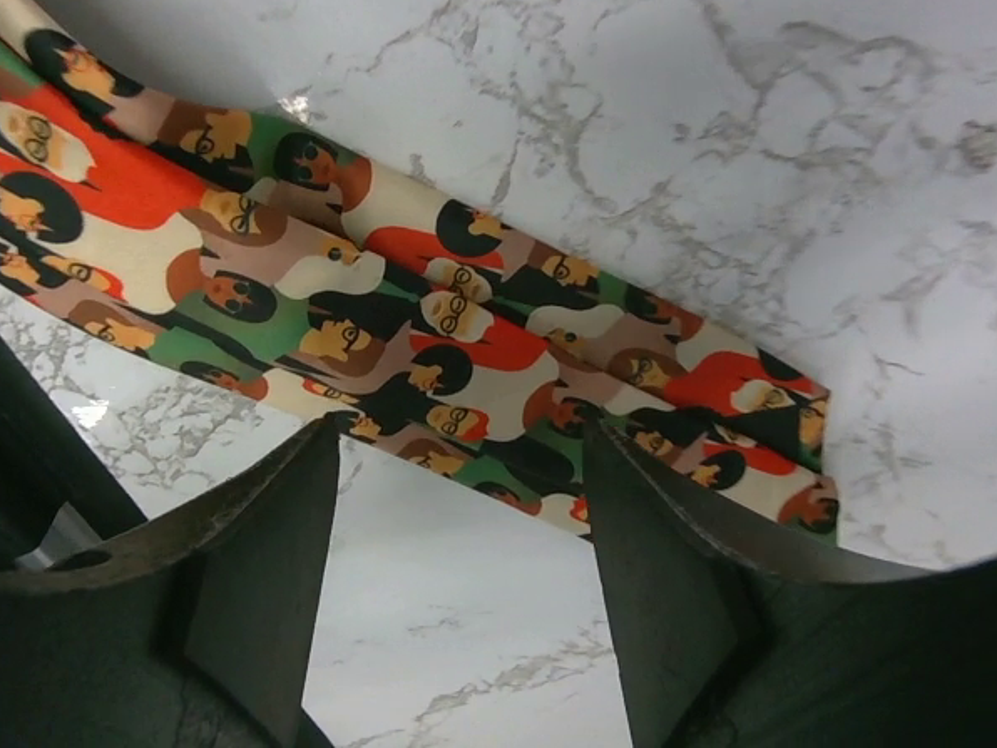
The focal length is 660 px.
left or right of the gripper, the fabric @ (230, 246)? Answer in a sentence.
For the fabric @ (230, 246), it's left.

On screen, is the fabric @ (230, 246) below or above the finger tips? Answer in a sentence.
In the picture, the fabric @ (230, 246) is above the finger tips.

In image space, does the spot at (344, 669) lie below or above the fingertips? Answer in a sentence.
In the photo, the spot at (344, 669) is below the fingertips.

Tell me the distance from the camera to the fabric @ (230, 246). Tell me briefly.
Roughly 14 cm from the viewpoint.

